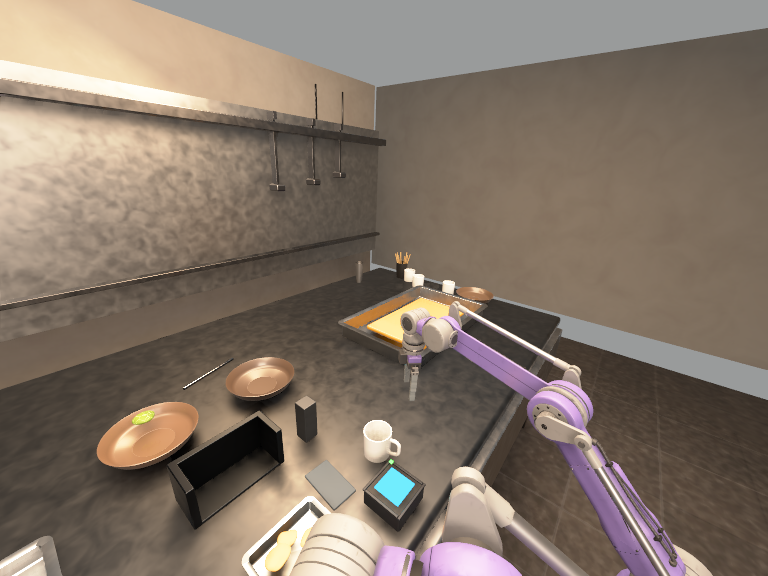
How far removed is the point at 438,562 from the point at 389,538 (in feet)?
2.30

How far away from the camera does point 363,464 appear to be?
3.182ft

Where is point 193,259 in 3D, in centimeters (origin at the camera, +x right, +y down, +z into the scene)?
(-127.8, -19.1, 210.1)

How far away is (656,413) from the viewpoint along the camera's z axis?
2512 mm

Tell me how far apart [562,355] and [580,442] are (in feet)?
10.38

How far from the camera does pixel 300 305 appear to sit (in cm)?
205.6

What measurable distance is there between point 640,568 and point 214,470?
3.262 ft

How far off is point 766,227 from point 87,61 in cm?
543.2

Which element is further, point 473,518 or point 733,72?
point 733,72

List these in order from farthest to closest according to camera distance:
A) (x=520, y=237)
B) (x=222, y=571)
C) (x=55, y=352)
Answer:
1. (x=520, y=237)
2. (x=55, y=352)
3. (x=222, y=571)

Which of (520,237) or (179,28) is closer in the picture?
(179,28)

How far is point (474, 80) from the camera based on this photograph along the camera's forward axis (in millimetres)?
4195

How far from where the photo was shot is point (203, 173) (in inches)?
79.44

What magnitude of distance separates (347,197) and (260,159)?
0.94m

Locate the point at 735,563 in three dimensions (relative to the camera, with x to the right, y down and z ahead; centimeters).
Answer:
(172.7, 135.4, 153.8)

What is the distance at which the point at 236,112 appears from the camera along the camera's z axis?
2080 mm

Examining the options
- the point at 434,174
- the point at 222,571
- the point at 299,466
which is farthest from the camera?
the point at 434,174

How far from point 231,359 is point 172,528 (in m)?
0.74

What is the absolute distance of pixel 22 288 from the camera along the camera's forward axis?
1.53 m

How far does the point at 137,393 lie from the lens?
1.22 m

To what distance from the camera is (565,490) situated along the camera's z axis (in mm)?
1860

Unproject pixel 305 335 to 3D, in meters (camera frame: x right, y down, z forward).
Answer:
(-0.425, 0.257, 1.695)
